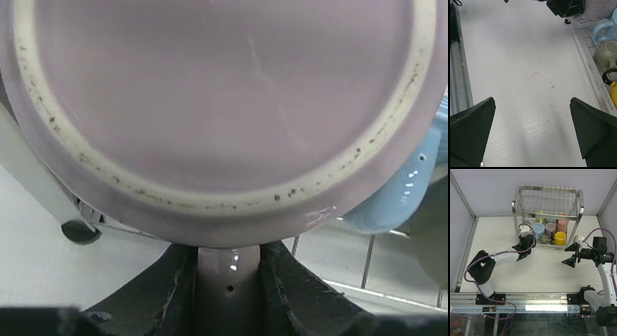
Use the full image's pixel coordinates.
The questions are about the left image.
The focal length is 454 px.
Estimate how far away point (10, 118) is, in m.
0.12
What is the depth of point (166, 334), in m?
0.07
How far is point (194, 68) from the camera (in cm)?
9.3
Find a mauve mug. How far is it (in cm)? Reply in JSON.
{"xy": [221, 47], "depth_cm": 9.4}
